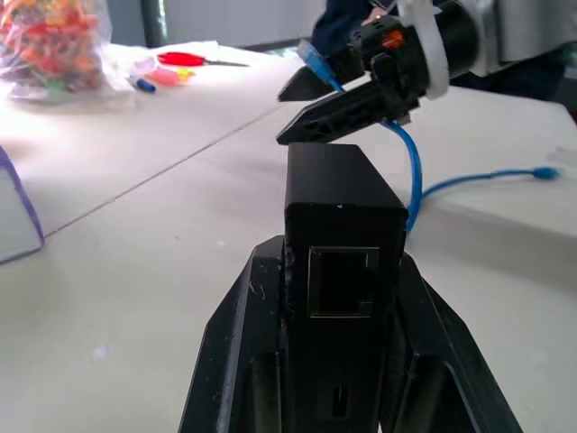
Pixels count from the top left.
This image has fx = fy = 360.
How much further from the lens than pixel 361,244 is pixel 320,149? Round it.
3 cm
Work out how far the small black box near 340,236 is from the camera's viewpoint. Round it.
6 cm
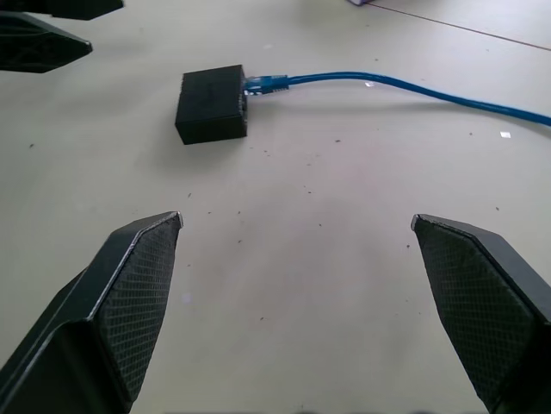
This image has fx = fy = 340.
How much further from the lens than pixel 117,340 is pixel 300,166? Round it.
16 cm
Work out how far pixel 462,315 is from the camera's viewpoint. Round it.
8 cm
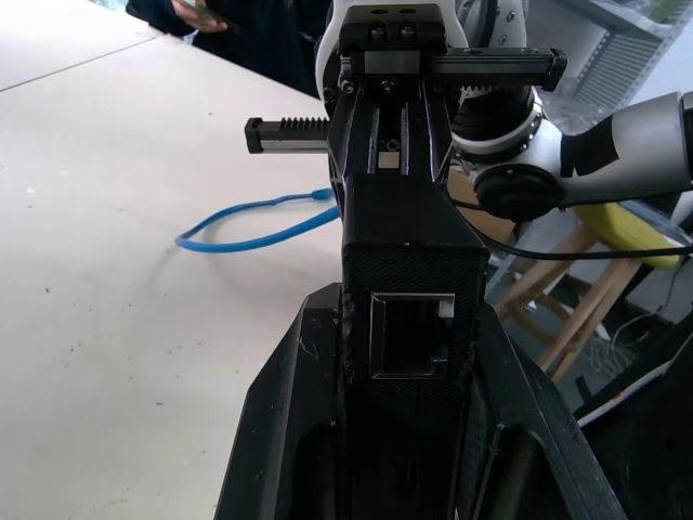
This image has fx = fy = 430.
How much further from the lens than pixel 303,335 is pixel 488,169? Round it.
24 cm
Work out how far the table near 250,222 is from the camera's viewpoint. Round it.
33 cm
